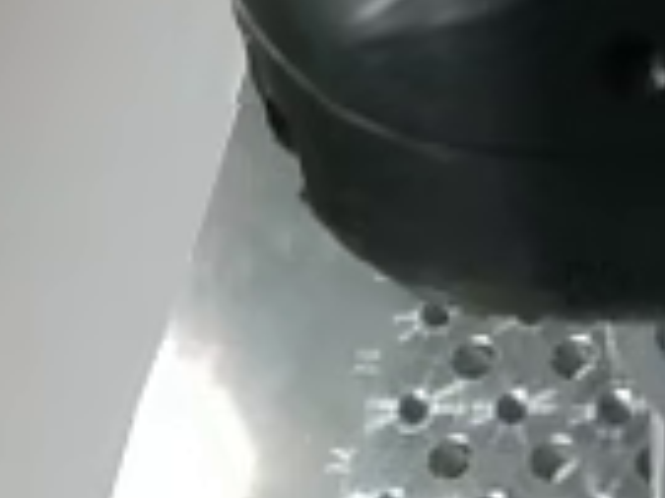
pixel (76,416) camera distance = 1374 millimeters
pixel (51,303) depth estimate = 1470 millimeters
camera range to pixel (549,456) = 256 millimeters
